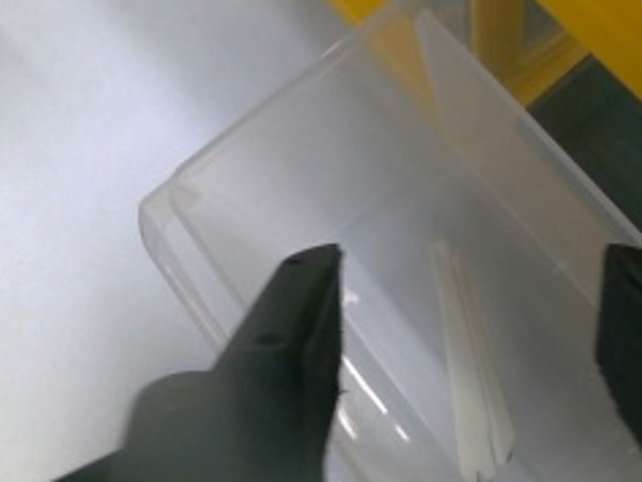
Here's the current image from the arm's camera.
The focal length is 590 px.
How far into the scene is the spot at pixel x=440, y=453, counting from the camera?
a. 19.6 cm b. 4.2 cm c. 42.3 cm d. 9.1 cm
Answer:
a
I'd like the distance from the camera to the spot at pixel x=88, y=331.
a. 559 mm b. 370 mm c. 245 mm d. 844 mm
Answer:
c
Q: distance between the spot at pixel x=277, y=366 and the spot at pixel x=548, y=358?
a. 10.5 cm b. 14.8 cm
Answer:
b
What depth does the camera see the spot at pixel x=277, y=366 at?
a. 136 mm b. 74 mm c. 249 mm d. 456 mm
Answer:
b
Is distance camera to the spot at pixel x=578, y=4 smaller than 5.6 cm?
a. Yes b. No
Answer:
b
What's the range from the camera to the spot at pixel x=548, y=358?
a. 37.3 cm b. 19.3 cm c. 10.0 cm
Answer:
b
